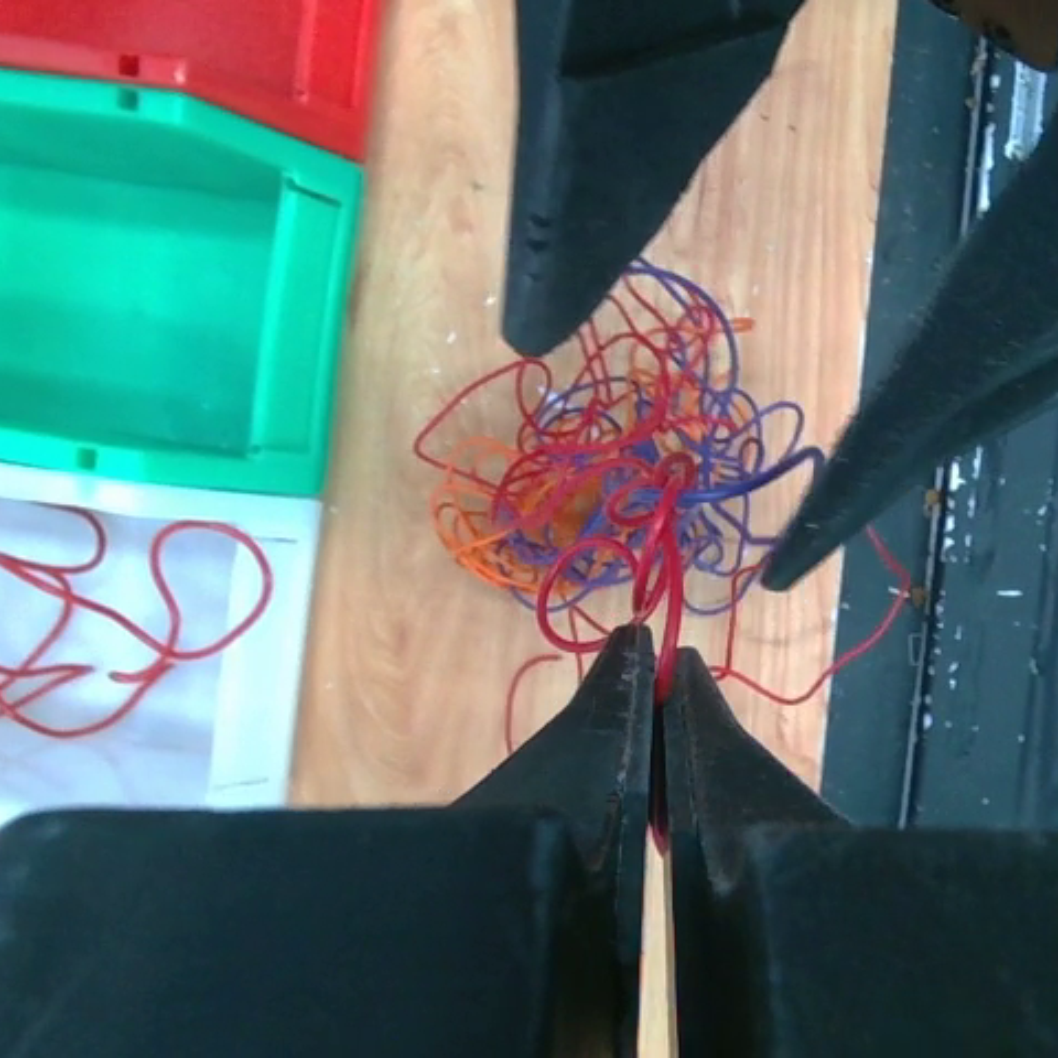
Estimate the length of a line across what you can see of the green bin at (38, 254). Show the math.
Physical span: about 11.9 cm
Opposite edges: (2, 459), (57, 77)
Span in pixels = sqrt((57 - 2)^2 + (459 - 77)^2) = 386 px
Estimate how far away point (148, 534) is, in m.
0.368
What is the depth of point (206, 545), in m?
0.366
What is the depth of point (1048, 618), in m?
0.375
